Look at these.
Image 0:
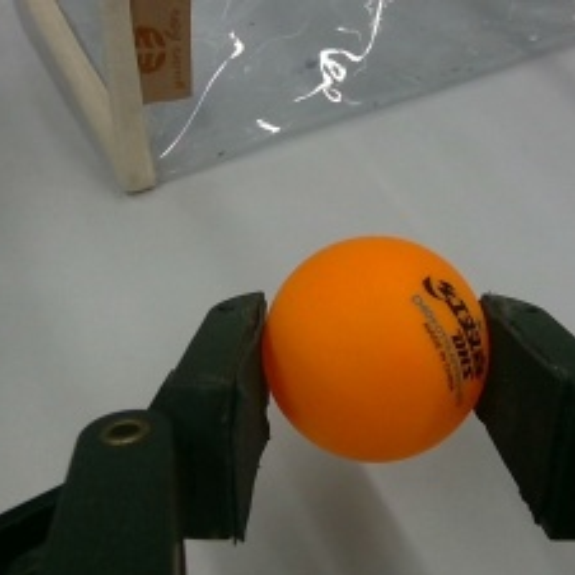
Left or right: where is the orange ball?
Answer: right
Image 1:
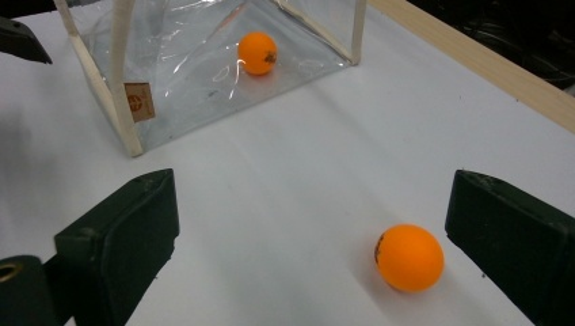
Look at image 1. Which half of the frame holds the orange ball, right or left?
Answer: right
